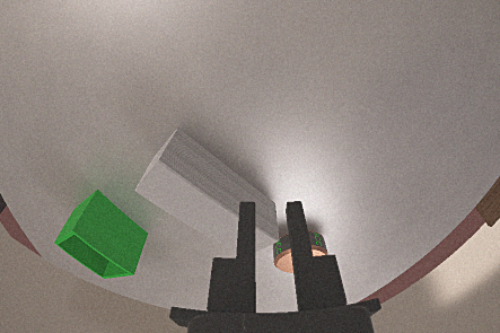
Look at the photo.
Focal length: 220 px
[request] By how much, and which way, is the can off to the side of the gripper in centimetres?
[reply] Right 3.1 centimetres
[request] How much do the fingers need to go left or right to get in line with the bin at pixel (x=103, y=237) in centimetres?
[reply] Left 22.1 centimetres
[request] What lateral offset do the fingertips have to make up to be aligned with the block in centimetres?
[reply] Left 5.3 centimetres
